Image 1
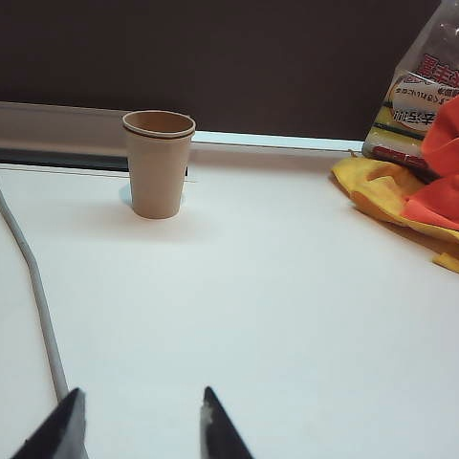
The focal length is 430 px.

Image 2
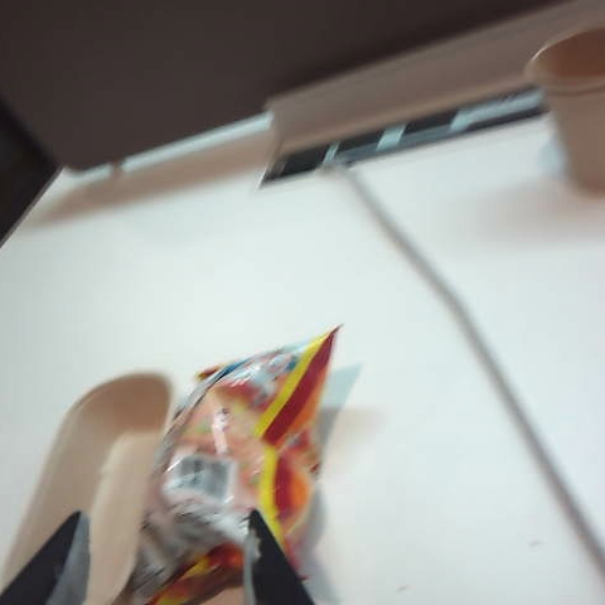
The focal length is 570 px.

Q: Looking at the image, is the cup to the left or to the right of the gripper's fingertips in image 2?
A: right
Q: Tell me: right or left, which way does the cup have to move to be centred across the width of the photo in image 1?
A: right
